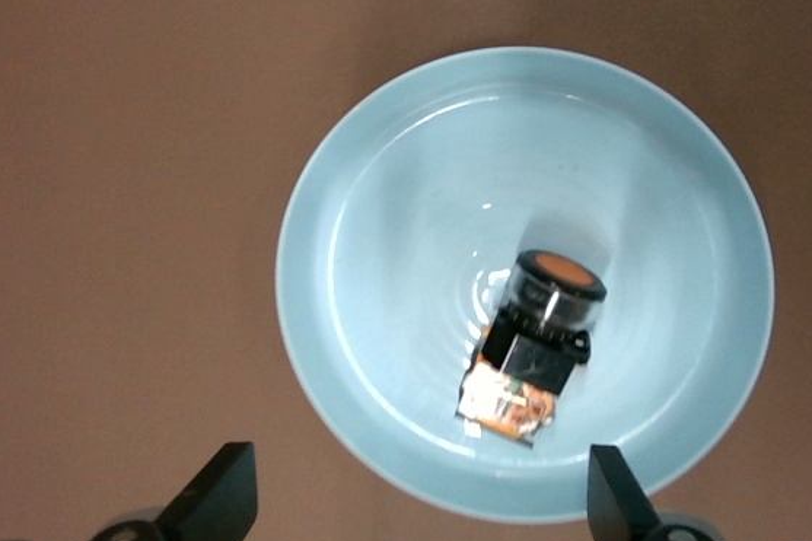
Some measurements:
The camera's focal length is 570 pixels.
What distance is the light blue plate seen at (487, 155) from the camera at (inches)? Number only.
8.5

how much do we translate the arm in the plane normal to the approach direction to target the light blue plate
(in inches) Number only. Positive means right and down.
0.8, -3.9

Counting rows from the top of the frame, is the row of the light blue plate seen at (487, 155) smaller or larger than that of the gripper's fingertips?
smaller

